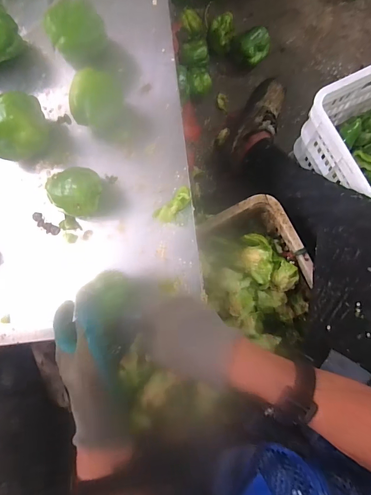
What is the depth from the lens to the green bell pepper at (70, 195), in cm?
50.8
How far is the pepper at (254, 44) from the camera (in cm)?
94.7
